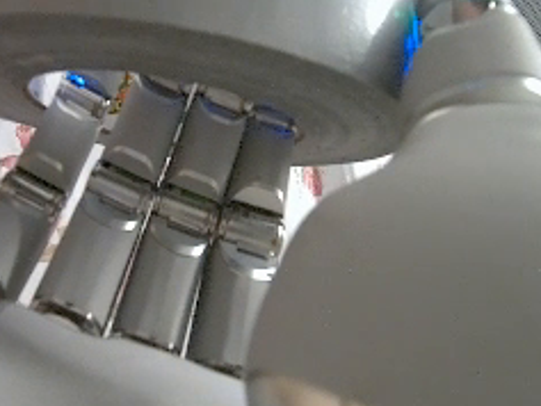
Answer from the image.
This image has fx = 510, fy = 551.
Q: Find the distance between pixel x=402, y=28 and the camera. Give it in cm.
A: Approximately 10.7 centimetres
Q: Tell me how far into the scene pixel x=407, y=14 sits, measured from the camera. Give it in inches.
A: Approximately 4.3 inches
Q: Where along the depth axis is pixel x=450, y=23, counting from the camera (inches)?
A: Approximately 4.0 inches
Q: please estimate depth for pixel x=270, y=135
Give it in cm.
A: Approximately 13.2 centimetres
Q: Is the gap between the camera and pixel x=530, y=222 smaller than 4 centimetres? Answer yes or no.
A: No
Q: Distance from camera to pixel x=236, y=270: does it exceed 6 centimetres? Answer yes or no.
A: Yes
